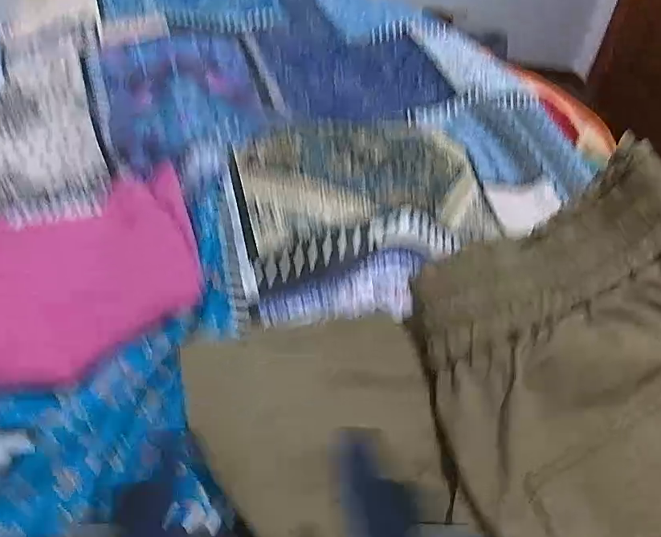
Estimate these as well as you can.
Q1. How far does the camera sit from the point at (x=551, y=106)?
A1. About 22.3 inches

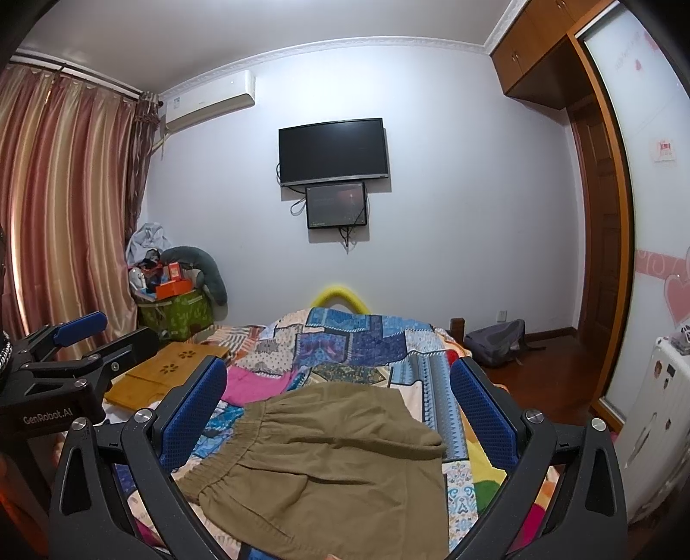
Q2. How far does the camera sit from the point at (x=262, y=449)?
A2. About 14.3 inches

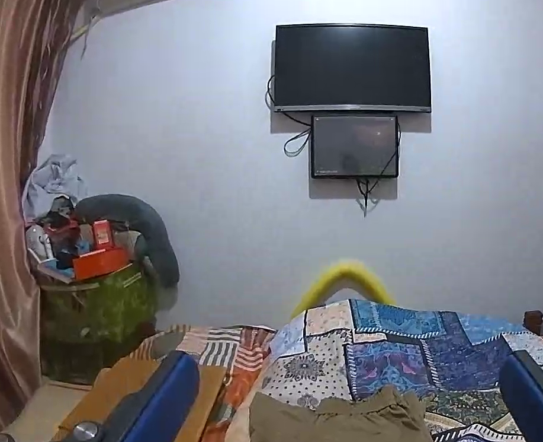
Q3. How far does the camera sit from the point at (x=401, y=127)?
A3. About 63.9 inches

